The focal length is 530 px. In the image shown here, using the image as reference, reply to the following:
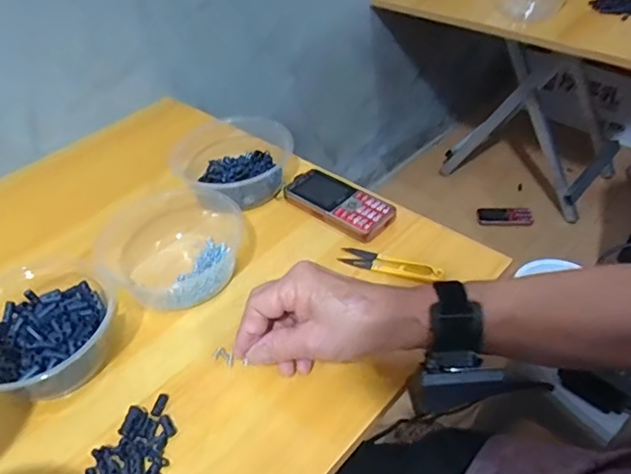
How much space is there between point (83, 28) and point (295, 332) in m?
0.572

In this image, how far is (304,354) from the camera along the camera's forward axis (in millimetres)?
399

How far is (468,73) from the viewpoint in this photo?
1.336m

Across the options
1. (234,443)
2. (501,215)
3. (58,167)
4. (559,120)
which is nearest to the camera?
(234,443)

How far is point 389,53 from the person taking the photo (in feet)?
4.186

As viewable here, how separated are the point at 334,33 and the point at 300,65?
9.9cm

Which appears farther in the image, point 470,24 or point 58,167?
point 470,24

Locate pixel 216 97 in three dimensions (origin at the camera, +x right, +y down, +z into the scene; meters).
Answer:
(-0.171, -0.240, 0.914)

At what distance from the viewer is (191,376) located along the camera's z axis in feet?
1.533

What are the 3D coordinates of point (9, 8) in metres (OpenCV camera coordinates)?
(-0.382, -0.285, 0.662)

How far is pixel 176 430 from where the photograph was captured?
42.7 centimetres

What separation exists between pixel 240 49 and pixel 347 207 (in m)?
0.480

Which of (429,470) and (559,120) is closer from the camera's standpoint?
(429,470)

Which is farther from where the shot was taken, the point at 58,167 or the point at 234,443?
the point at 58,167

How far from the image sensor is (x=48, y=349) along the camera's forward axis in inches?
18.16

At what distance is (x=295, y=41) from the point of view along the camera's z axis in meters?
1.008

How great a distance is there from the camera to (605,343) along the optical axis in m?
0.366

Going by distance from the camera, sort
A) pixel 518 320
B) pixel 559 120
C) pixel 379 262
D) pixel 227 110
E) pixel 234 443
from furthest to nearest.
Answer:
pixel 559 120 > pixel 227 110 > pixel 379 262 > pixel 234 443 > pixel 518 320

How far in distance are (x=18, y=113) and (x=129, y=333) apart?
15.55 inches

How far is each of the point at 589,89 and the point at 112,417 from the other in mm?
1430

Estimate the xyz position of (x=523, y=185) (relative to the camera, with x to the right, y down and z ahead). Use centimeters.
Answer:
(57.0, -14.1, 145.3)

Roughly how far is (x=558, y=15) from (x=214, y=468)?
37.28 inches

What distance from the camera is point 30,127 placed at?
72.8 cm
